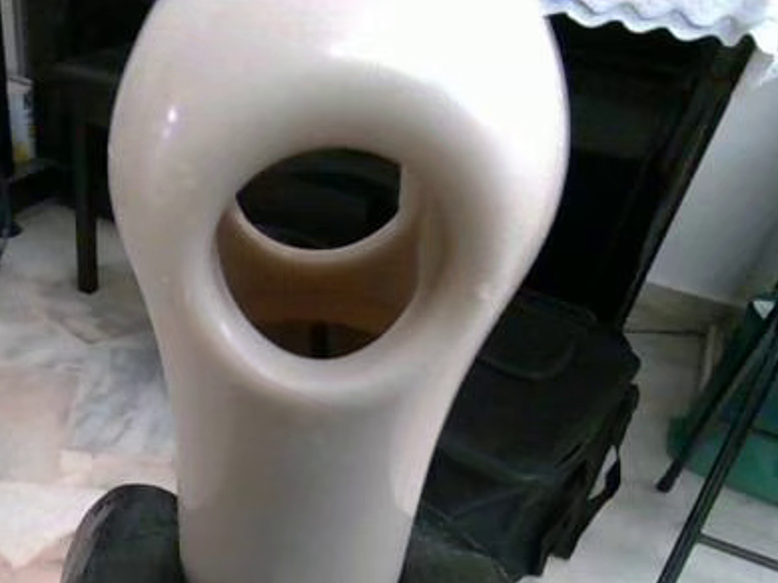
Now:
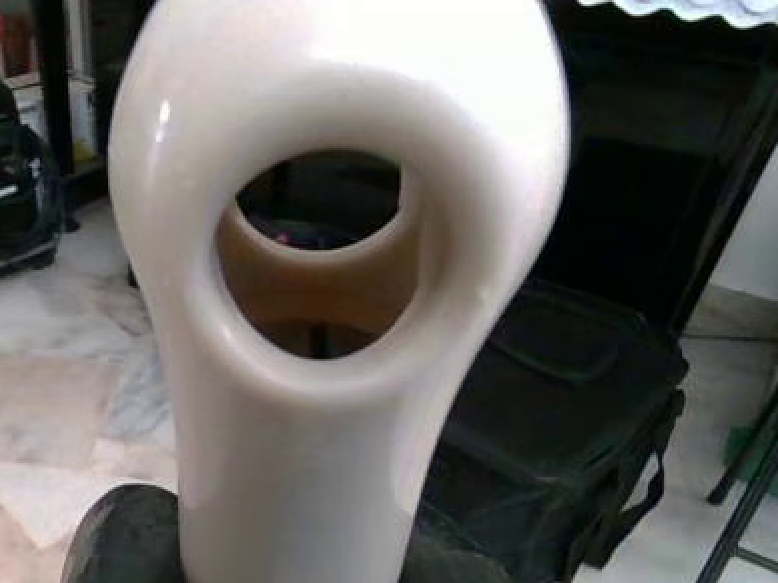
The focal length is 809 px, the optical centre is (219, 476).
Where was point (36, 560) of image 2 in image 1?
[13, 579]
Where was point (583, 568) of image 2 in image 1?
[551, 559]
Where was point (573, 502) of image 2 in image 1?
[548, 497]
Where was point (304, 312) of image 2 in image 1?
on the gripper
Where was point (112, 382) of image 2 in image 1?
[72, 391]
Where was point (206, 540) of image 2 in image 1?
on the gripper
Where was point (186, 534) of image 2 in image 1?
on the gripper
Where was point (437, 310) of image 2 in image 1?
on the gripper
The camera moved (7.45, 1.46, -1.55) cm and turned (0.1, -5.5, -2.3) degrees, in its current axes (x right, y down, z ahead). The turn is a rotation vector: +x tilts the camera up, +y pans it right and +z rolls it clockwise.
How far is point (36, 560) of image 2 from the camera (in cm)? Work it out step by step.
In image 1: (13, 579)
Lens distortion: small
Without the rotation = (13, 579) rotated by (-0.1, 5.5, 2.3) degrees = (90, 572)
Disparity in x = 90 - 36 = 54 px
Pixels from centre = 90 - 219 = -129 px
Depth = (focal length × move right - pixels from centre × move ahead) / disparity = (809 × 7.45 - (-129) × (-1.55)) / 54 = (6027.05 - 199.95) / 54 = 5827.1 / 54 = 107.9 cm
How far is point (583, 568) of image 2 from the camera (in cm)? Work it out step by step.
In image 1: (551, 559)
Lens distortion: small
Without the rotation = (551, 559) rotated by (-0.1, 5.5, 2.3) degrees = (642, 580)
Disparity in x = 642 - 583 = 59 px
Pixels from centre = 642 - 219 = 423 px
Depth = (focal length × move right - pixels from centre × move ahead) / disparity = (809 × 7.45 - 423 × (-1.55)) / 59 = (6027.05 - (-655.65)) / 59 = 6682.7 / 59 = 113.3 cm
